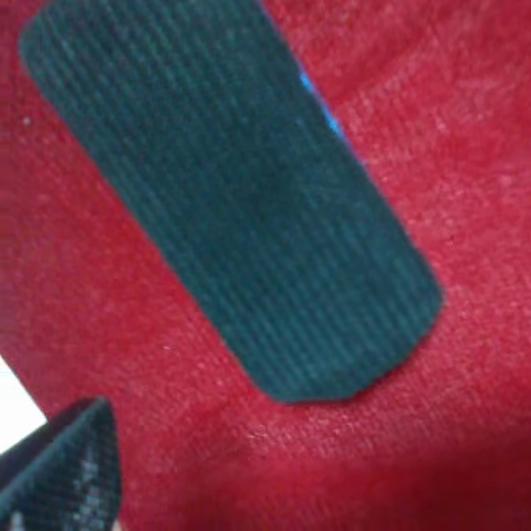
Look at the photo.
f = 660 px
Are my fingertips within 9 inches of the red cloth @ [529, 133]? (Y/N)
Y.
